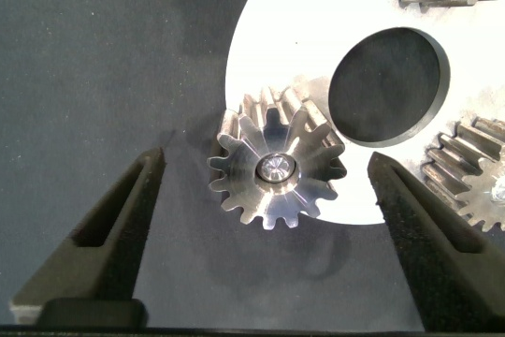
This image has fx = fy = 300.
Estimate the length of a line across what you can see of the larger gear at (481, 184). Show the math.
True size: about 4.4 cm
Edges: (481, 119), (481, 222)
Size in the image = 222 - 119 = 103 px
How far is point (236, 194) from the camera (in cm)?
11.4
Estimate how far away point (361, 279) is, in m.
0.190
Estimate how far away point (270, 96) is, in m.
0.126
